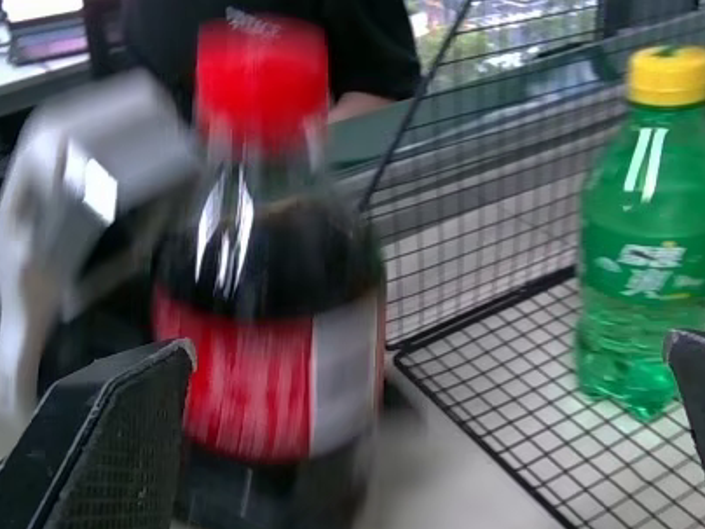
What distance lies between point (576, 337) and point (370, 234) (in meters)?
0.176

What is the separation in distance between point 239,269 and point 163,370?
0.073 metres

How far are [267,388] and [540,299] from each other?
0.263 m

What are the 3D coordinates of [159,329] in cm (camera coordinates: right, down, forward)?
(-4.8, 1.6, 17.3)

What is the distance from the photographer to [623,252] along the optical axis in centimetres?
26.7

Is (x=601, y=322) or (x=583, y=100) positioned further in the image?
(x=583, y=100)

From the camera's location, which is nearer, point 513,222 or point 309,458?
point 309,458

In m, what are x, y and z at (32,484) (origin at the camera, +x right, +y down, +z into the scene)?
(-0.029, 0.020, 0.062)

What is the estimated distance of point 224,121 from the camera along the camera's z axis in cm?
16.2

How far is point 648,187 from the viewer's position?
25.8 cm

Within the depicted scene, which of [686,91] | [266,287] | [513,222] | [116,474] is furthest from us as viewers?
[513,222]

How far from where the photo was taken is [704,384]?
0.289 ft

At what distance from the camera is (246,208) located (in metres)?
0.163

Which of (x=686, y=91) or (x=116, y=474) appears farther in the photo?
(x=686, y=91)

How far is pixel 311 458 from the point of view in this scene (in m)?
0.181

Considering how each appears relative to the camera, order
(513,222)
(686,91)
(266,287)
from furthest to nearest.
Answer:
(513,222)
(686,91)
(266,287)

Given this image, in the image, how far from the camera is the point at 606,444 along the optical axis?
0.298m

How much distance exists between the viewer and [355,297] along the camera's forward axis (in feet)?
0.561

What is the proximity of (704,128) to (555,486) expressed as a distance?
153mm

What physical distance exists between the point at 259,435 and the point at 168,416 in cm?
8.5

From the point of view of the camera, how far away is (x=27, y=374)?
19.2cm

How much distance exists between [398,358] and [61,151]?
22.7 centimetres

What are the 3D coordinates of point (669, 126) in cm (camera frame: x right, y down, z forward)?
(11.7, -5.1, 25.4)
